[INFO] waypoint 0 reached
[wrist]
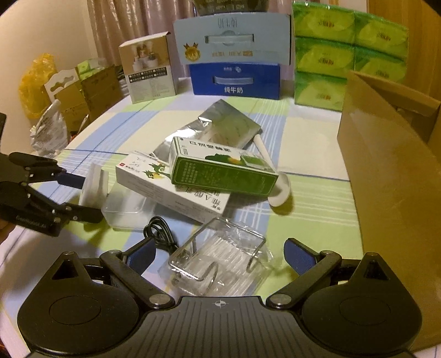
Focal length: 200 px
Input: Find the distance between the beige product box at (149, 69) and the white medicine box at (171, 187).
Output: About 416mm, straight-line.
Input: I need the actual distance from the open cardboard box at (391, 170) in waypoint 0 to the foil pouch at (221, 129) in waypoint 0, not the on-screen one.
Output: Just about 211mm.
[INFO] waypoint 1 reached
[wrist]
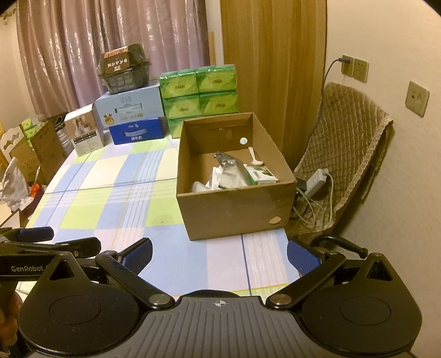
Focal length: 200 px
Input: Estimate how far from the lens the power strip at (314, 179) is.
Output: The camera is 821mm from the power strip at (314, 179).
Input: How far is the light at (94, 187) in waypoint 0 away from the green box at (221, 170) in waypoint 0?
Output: Around 143mm.
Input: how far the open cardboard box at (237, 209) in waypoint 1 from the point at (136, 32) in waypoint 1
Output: ~1611mm
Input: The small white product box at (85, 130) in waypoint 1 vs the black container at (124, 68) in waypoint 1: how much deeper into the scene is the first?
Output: Looks like 116mm.
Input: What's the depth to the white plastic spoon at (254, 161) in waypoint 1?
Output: About 582mm.
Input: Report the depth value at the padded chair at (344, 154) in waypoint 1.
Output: Estimated at 682mm.
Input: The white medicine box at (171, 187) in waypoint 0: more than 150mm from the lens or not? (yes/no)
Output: yes
